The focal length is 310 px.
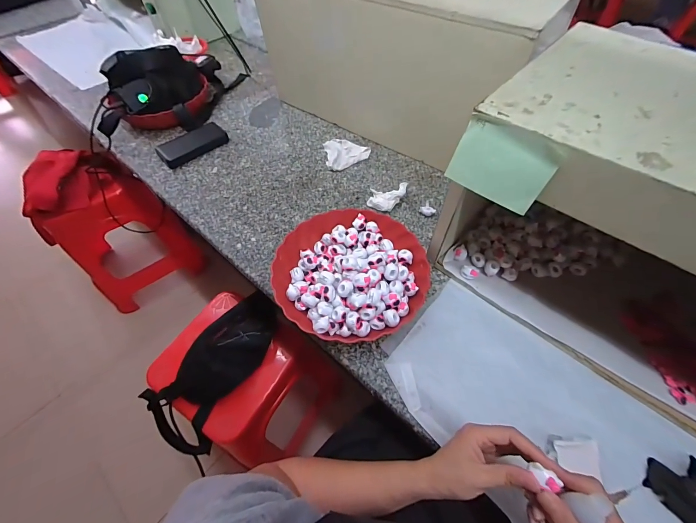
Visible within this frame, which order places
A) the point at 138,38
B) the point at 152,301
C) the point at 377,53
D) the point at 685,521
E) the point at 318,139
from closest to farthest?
the point at 685,521 < the point at 377,53 < the point at 318,139 < the point at 138,38 < the point at 152,301

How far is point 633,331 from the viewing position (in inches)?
18.31

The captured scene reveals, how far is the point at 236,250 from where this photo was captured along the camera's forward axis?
0.584 m

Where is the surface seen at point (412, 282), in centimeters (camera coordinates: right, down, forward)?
(10.4, 3.4, 49.4)

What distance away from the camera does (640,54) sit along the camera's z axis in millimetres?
392

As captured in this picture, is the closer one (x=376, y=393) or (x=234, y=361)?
(x=376, y=393)

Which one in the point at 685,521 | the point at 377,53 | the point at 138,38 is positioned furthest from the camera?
the point at 138,38

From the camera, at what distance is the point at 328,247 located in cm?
55.2

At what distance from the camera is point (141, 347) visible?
1.597m

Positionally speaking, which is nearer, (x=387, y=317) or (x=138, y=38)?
(x=387, y=317)

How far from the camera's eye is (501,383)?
17.83 inches

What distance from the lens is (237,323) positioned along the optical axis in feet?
2.462

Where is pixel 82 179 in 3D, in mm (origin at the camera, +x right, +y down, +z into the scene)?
(-912, -280, 1060)

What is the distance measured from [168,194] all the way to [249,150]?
0.215 meters

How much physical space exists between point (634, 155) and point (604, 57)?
0.644 feet

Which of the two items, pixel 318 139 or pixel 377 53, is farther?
pixel 318 139

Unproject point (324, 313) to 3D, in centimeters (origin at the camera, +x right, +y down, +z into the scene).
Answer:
(-3.6, 7.8, 46.0)

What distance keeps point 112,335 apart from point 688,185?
6.355 ft

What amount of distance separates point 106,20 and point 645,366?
6.982ft

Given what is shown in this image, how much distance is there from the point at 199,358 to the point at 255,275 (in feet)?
0.844

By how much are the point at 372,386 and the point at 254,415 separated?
0.381 meters

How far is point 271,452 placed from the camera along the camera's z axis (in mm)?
795

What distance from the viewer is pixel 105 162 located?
107.8cm
